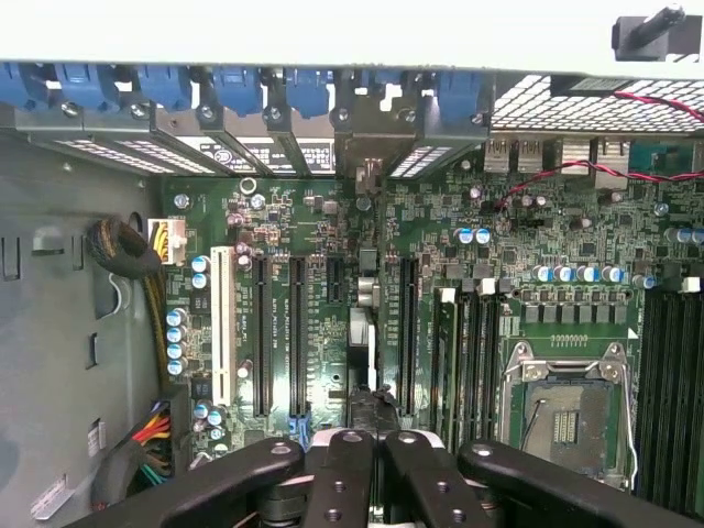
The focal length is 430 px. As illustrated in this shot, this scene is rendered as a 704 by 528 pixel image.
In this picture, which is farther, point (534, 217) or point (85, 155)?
point (534, 217)

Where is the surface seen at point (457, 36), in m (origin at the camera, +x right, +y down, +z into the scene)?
(0.022, -0.048, 0.089)

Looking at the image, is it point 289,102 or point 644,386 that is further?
point 644,386

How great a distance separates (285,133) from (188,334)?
0.150 meters

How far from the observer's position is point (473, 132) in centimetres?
13.1

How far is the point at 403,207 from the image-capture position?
0.242 metres

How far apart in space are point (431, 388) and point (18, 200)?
0.211 metres

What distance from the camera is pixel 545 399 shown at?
9.89 inches

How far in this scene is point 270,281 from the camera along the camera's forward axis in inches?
9.48

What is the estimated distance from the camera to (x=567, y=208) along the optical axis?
243 mm

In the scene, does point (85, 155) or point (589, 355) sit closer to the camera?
point (85, 155)

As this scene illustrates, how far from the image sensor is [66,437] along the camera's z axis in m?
0.168

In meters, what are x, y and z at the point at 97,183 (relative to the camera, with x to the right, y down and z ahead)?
(-0.110, -0.037, 0.186)

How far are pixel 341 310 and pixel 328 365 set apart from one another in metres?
0.032

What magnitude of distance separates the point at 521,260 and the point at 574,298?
39 mm

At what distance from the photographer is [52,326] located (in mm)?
159

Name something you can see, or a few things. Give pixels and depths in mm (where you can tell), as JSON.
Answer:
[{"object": "green motherboard", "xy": [319, 231], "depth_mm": 241}, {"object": "square metal-framed processor socket", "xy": [567, 413], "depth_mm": 253}, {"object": "graphics card", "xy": [364, 352]}]

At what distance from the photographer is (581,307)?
24.3cm
